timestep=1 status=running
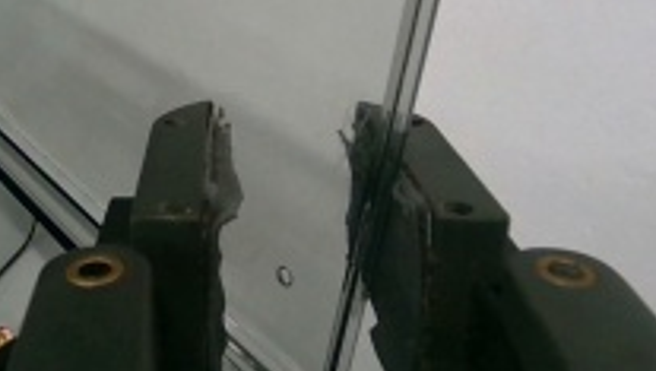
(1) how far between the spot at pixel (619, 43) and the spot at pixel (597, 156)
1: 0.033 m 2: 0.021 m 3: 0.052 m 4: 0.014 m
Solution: 1: 0.033 m
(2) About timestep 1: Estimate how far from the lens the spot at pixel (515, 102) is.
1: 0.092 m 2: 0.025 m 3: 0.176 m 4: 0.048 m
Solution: 3: 0.176 m
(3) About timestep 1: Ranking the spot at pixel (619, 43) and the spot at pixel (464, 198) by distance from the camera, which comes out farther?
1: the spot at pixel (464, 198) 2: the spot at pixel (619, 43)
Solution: 2: the spot at pixel (619, 43)
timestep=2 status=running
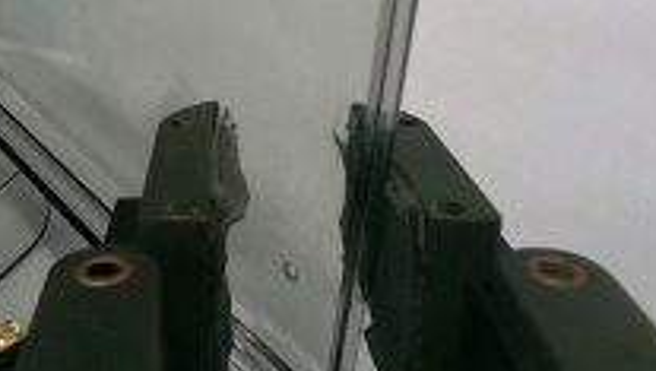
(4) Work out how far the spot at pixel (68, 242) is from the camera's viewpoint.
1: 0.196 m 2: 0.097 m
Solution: 1: 0.196 m
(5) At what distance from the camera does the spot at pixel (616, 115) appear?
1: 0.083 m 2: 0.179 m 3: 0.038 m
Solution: 2: 0.179 m
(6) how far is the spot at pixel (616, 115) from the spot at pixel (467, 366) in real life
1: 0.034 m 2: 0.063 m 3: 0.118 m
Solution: 3: 0.118 m
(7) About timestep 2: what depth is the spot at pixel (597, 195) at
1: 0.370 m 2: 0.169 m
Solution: 2: 0.169 m
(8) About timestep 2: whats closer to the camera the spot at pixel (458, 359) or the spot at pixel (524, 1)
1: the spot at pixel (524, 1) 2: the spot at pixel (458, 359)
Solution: 2: the spot at pixel (458, 359)
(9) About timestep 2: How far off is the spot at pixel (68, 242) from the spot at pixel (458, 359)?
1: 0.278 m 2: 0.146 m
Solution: 2: 0.146 m
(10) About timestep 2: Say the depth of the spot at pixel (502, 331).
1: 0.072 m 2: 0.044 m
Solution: 1: 0.072 m
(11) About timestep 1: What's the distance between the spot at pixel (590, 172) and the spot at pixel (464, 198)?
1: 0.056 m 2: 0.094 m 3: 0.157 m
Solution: 2: 0.094 m
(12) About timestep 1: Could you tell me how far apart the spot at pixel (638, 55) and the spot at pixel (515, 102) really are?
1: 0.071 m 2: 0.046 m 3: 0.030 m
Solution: 3: 0.030 m
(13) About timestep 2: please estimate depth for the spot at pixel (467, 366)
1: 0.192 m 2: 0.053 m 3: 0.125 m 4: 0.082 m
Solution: 4: 0.082 m
